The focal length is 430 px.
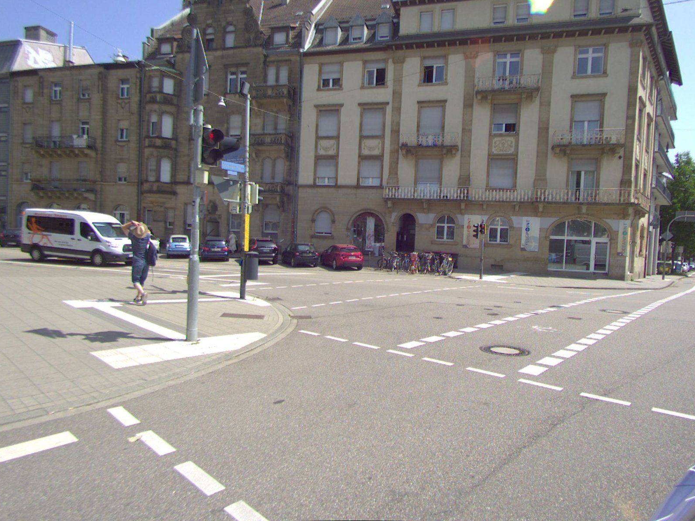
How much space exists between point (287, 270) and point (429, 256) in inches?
345

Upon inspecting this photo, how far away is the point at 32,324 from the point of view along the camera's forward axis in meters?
7.06

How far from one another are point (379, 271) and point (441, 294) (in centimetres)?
1110

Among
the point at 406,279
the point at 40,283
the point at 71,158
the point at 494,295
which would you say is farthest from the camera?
the point at 71,158

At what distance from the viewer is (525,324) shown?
9.03 metres

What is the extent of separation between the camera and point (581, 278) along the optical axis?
25.8m

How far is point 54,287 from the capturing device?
11111 mm

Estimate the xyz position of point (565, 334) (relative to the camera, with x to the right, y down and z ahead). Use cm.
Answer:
(417, 136, 815)

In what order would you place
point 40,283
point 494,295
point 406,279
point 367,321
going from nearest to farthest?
point 367,321, point 40,283, point 494,295, point 406,279

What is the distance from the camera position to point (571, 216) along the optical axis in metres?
27.8

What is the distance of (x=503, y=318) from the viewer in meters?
9.90

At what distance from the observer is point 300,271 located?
23431mm

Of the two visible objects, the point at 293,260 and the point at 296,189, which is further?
the point at 296,189

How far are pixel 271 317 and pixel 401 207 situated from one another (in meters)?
22.9

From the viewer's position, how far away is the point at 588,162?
27588 mm

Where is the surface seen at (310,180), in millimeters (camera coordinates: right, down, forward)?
(-2844, -5890, 33165)

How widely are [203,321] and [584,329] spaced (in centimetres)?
761

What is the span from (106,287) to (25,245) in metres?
13.0

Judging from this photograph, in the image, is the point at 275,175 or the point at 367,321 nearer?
the point at 367,321

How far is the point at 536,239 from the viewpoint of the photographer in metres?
28.4

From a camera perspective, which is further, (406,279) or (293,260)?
(293,260)

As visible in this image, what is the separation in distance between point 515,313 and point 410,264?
16222mm

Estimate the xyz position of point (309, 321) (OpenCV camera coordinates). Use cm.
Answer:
(-80, 123, 913)
